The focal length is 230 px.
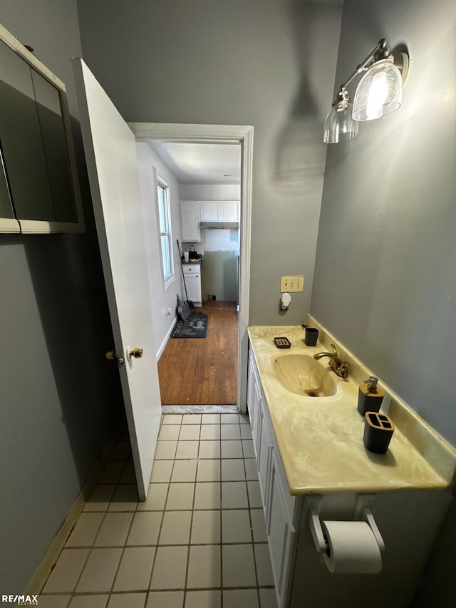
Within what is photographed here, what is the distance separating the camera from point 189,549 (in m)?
1.10

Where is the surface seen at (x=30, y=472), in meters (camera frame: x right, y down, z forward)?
(-0.81, 0.69, 0.92)

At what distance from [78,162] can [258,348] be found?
148 centimetres

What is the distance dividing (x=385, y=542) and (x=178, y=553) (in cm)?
92

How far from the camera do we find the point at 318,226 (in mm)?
1529

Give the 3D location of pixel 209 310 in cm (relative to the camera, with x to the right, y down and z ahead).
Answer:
(-38, 13, 466)

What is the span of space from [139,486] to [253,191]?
6.18 feet

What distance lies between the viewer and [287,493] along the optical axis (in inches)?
29.5

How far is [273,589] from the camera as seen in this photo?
3.21ft

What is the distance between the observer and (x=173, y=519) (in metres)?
1.22

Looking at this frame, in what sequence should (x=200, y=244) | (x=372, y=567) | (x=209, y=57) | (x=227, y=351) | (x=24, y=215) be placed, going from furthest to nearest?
(x=200, y=244), (x=227, y=351), (x=209, y=57), (x=24, y=215), (x=372, y=567)

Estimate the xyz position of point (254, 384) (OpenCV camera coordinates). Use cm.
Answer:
(17, 53, 148)

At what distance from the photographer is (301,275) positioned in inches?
64.0

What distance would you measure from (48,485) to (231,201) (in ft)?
15.5

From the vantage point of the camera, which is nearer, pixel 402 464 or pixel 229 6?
pixel 402 464

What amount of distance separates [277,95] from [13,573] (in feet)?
8.31

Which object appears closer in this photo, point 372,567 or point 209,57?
point 372,567

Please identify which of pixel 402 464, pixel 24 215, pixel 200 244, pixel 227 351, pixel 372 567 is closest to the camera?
pixel 372 567

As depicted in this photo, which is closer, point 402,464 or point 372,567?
point 372,567

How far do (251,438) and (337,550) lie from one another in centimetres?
120

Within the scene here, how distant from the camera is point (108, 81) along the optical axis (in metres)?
1.26

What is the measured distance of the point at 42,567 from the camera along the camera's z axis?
0.98 meters

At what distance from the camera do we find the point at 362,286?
1.08 meters
